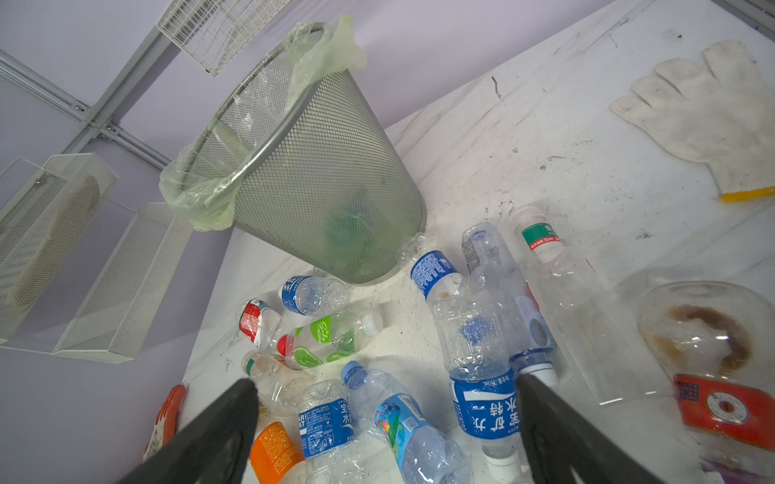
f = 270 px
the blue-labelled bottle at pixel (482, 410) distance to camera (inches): 9.6
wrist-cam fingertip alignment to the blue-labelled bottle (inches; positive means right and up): +3.6, -6.1
